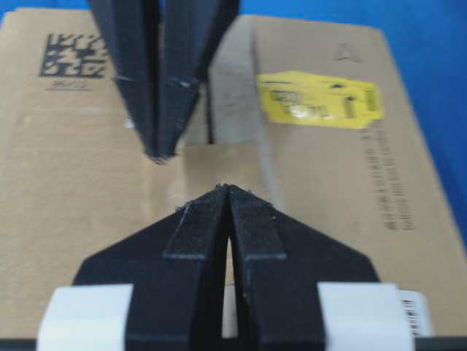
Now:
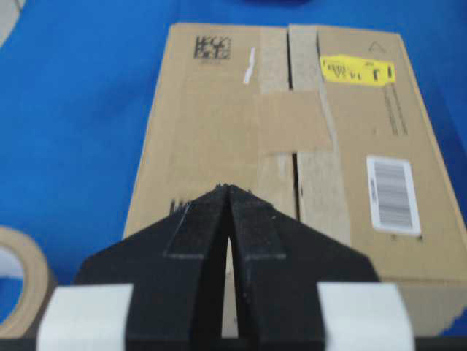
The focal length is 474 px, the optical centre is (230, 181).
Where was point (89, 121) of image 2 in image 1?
out of view
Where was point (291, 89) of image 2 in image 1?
[211, 142]
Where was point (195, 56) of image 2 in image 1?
[43, 73]
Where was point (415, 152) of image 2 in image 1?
[427, 267]
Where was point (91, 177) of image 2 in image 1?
out of view
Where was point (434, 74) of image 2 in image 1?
[408, 70]
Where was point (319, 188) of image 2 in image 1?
out of view
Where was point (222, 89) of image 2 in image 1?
[85, 142]
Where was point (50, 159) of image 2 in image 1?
out of view
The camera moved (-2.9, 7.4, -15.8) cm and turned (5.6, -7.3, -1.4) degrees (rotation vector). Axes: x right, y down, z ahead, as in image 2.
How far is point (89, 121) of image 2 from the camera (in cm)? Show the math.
Same point in image 1: out of view, so can't triangulate
Depth ~ 49.5 cm
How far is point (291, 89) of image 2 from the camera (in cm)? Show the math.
Same point in image 1: (211, 142)
Lens distortion: small
With the camera's turn undone = (211, 142) rotated by (-5.6, 7.3, 1.4) degrees = (272, 189)
Disparity in y = 189 - 89 = 100 px
Pixels from centre = 189 - 181 = 8 px
Depth = (focal length * move down - pixels from centre * move ahead) / disparity = (474 * 7.4 - 8 * (-15.8)) / 100 = (3507.6 - (-126.4)) / 100 = 3634 / 100 = 36.3 cm
